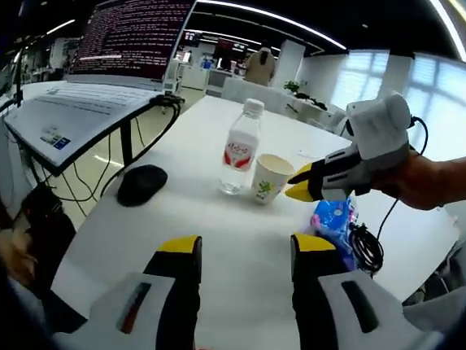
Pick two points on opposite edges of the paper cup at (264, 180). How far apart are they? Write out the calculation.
Actual size: about 9.3 cm
Opposite edges: (253, 197), (280, 157)
Size in pixels = sqrt((280 - 253)^2 + (197 - 157)^2) = 48 px
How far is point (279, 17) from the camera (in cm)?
311.9
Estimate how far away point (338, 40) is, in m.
3.29
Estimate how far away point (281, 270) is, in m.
0.21
